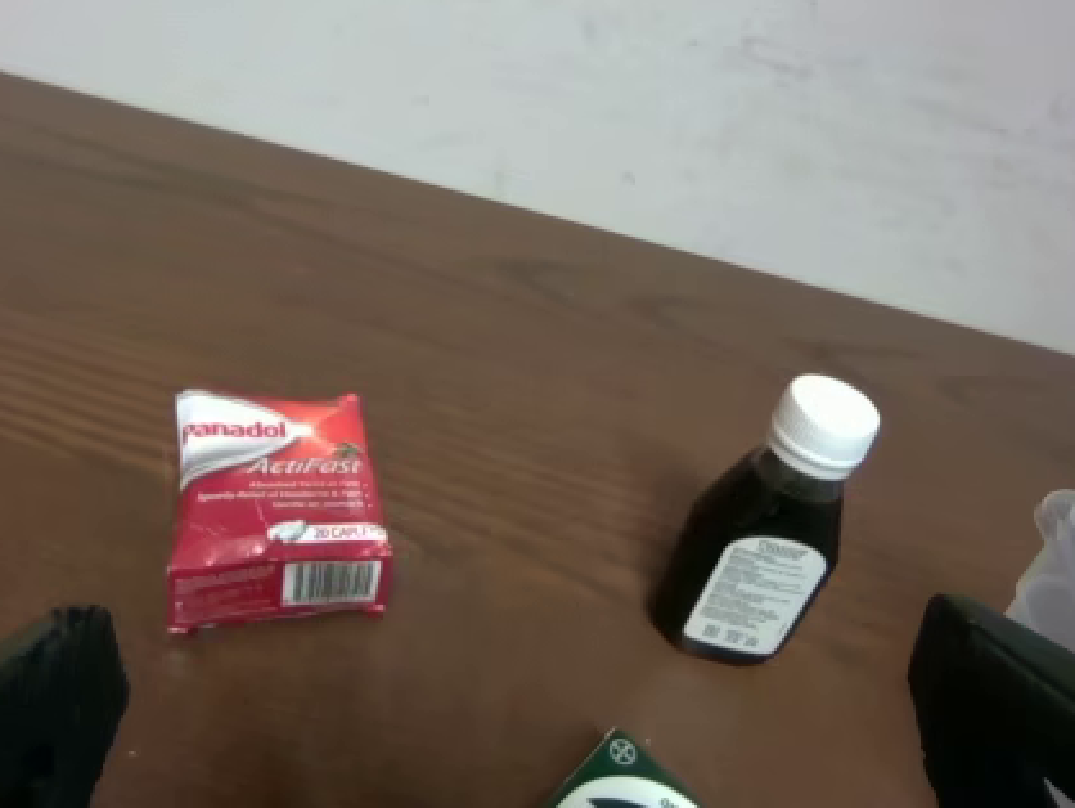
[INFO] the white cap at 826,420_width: 1.2 inches
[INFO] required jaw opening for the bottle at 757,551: 1.8 inches
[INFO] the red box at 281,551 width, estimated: 2.6 inches
